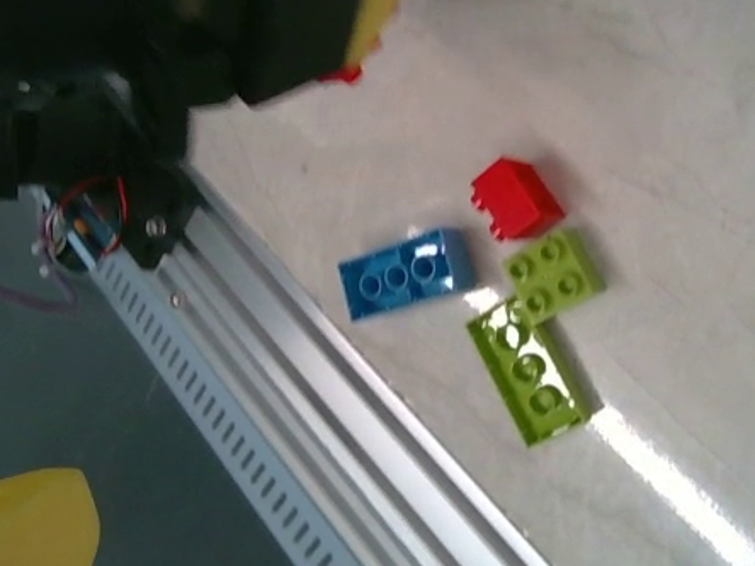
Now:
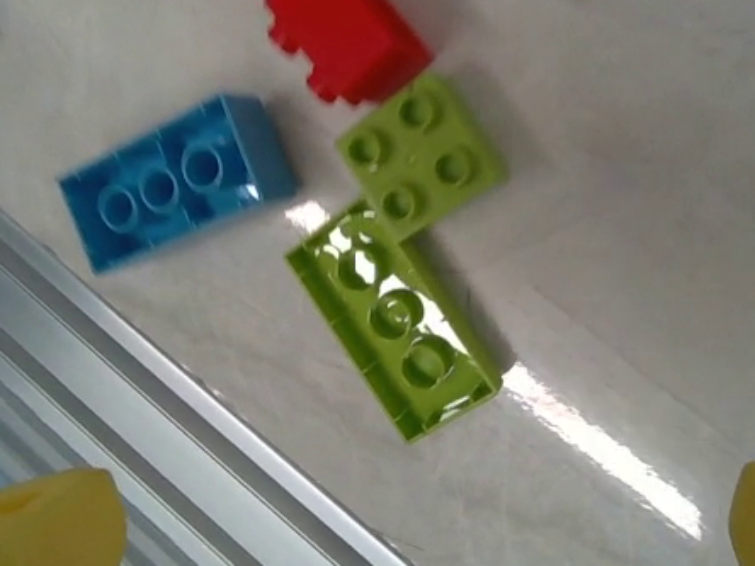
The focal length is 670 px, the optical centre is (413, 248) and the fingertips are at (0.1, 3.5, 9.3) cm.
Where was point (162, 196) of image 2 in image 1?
[397, 281]
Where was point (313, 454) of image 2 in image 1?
[467, 452]
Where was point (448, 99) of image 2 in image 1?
[569, 245]
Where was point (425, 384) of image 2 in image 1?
[542, 413]
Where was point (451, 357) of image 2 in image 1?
[560, 399]
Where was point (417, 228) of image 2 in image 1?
[546, 317]
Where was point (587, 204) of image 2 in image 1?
[652, 314]
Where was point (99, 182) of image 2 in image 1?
[361, 269]
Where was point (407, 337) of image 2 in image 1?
[534, 383]
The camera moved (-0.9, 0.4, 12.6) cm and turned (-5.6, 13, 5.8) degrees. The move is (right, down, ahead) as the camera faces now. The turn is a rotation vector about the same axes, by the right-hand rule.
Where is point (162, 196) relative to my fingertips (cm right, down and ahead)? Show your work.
Same point in image 1: (397, 281)
Lens distortion: small
Without the rotation = (397, 281) rotated by (5.6, -13, -5.8) degrees = (242, 225)
Shift in x = 242 - 162 = 80 px
Pixels from centre = 242 - 413 = -171 px
Depth = (focal length * move right - pixels from centre * move ahead) / shift = (670 * (-0.9) - (-171) * 12.6) / 80 = (-603 - (-2154.6)) / 80 = 1551.6 / 80 = 19.4 cm
Right of the camera = (x - centre x) * depth / focal length = (162 - 413) * 19.4 / 670 = -7.3 cm
Down from the camera = (y - centre y) * depth / focal length = (196 - 248) * 19.4 / 670 = -1.5 cm
Offset = (right, down, depth) - fingertips = (-7.3, -1.5, 19.4) - (0.1, 3.5, 9.3) = (-7.4, -5.0, 10.1) cm
Between the fingers? no
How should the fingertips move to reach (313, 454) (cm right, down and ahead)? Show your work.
Same point in image 1: (467, 452)
Lens distortion: small
Without the rotation = (467, 452) rotated by (5.6, -13, -5.8) degrees = (332, 384)
Shift in y = 384 - 454 = -70 px
Pixels from centre = 384 - 248 = 136 px
Depth = (focal length * move down - pixels from centre * move ahead) / shift = (670 * 0.4 - 136 * 12.6) / (-70) = (268 - 1713.6) / (-70) = -1445.6 / (-70) = 20.7 cm
Right of the camera = (x - centre x) * depth / focal length = (313 - 413) * 20.7 / 670 = -3.1 cm
Down from the camera = (y - centre y) * depth / focal length = (454 - 248) * 20.7 / 670 = 6.4 cm
Offset = (right, down, depth) - fingertips = (-3.1, 6.4, 20.7) - (0.1, 3.5, 9.3) = (-3.2, 2.9, 11.4) cm
Between the fingers? no
